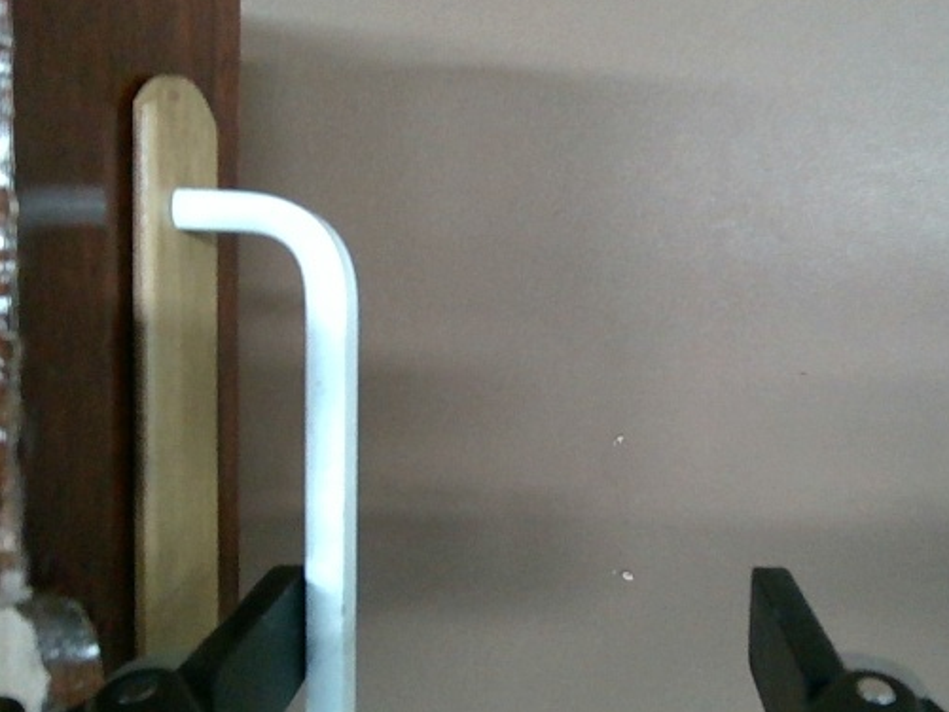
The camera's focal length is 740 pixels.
Depth aside, aligning with the pale wooden strip seen at (173, 379) needs a move of 6.6 centimetres left and 5.5 centimetres up.
The depth of the pale wooden strip seen at (173, 379) is 13.7 centimetres.
